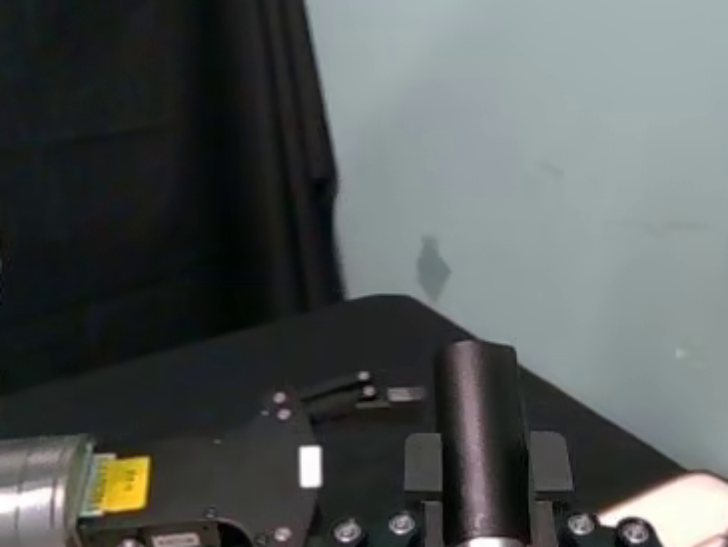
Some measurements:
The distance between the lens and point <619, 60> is 49 centimetres.
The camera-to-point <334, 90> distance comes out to 91 centimetres.
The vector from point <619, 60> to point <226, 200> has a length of 61 centimetres.
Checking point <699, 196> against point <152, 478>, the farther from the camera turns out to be point <699, 196>.
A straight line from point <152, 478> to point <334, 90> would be 63 centimetres long.
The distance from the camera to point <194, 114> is 95 centimetres.
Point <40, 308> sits 91 centimetres from the camera.
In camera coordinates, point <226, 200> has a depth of 100 centimetres.
